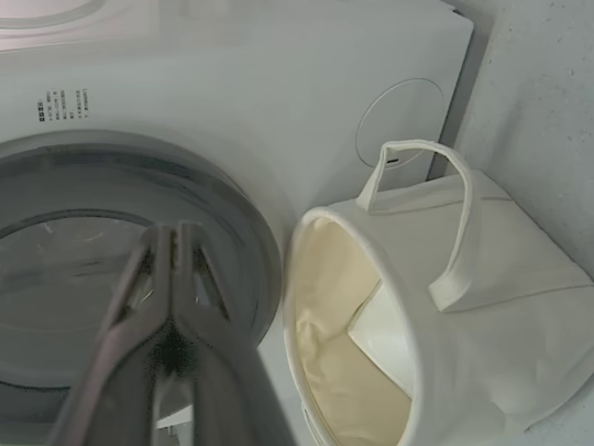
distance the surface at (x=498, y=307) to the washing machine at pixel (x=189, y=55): 352 millimetres.
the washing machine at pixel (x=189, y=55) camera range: 482 millimetres.
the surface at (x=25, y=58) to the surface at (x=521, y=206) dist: 524 millimetres.
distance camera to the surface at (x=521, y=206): 633 millimetres.
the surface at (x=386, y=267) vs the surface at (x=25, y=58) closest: The surface at (x=25, y=58).
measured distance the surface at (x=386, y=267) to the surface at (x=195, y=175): 191 millimetres.
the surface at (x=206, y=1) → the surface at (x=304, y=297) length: 390 millimetres.
